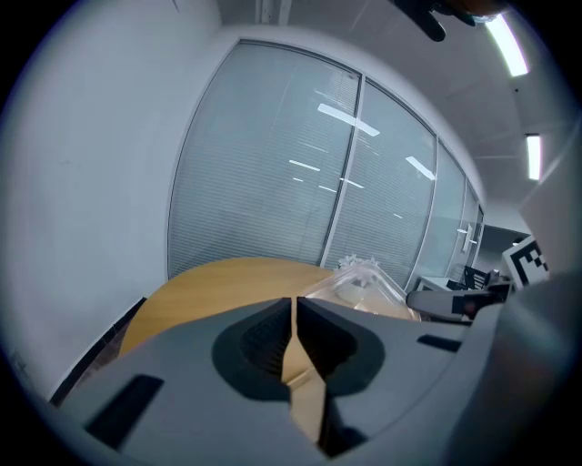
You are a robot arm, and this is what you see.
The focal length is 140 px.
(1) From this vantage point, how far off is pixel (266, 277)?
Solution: 22.3 inches.
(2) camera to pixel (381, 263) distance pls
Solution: 41.4 inches.
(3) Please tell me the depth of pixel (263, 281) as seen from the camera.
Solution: 20.5 inches.
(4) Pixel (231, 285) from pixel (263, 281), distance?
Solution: 5.1 inches.
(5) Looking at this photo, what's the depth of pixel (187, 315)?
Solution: 9.9 inches.
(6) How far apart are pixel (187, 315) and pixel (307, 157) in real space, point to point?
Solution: 36.3 inches.
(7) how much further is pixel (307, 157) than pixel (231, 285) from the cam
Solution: 13.8 inches.
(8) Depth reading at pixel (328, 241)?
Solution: 36.1 inches.
